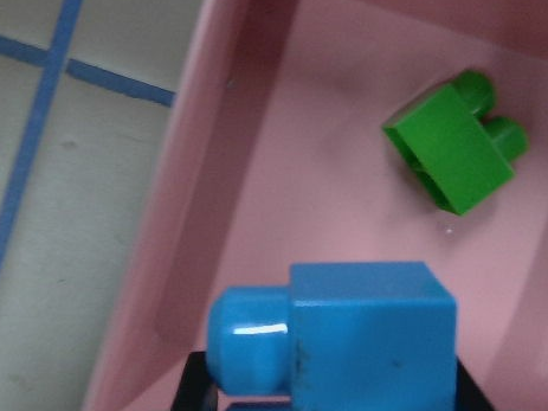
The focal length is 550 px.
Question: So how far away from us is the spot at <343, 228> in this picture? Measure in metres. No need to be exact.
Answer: Around 0.33 m

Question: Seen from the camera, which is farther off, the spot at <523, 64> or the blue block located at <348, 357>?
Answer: The spot at <523, 64>

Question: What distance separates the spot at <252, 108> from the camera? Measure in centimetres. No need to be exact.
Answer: Around 31 cm

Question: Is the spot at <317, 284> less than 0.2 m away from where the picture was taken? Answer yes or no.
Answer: Yes

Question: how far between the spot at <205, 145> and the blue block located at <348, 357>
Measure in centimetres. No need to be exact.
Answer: Around 21 cm

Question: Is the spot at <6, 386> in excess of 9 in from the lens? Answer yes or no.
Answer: Yes

